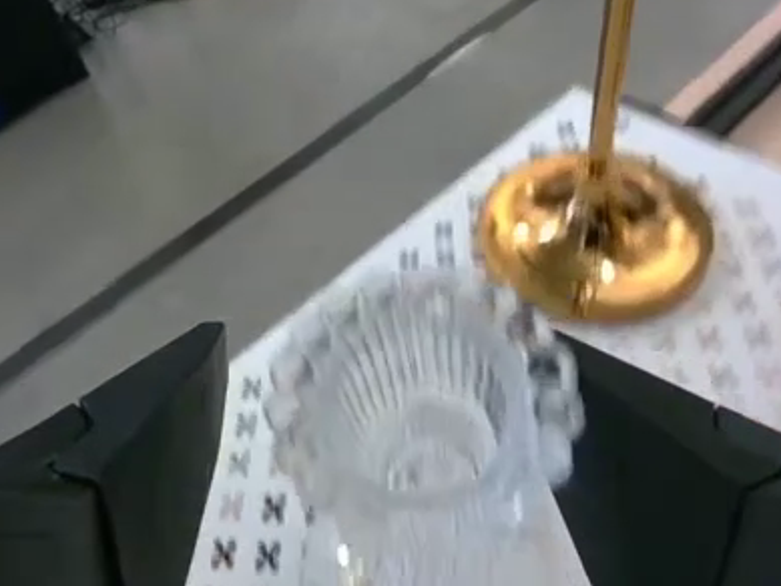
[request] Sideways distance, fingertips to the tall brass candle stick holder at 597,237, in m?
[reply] right: 0.070m
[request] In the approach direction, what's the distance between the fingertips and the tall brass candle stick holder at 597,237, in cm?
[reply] 7.7cm
